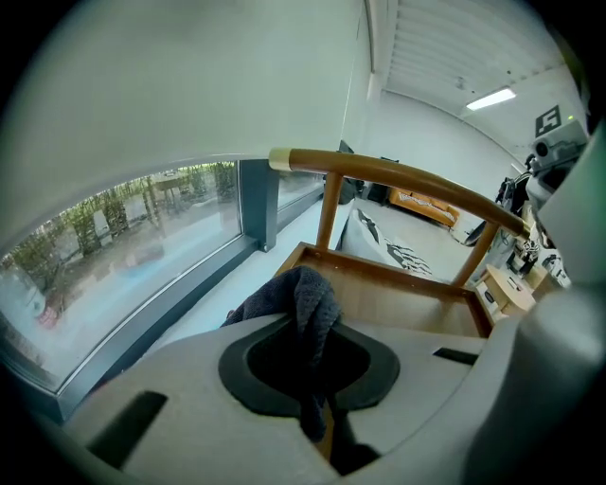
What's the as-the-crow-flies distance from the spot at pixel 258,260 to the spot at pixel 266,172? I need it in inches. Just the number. 12.9
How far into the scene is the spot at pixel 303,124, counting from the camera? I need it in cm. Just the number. 42.9
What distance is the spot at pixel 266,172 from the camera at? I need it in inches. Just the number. 16.5
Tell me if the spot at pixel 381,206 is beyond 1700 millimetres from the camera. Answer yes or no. yes
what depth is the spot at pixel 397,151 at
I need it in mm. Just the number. 2537
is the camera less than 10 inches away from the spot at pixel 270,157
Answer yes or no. yes
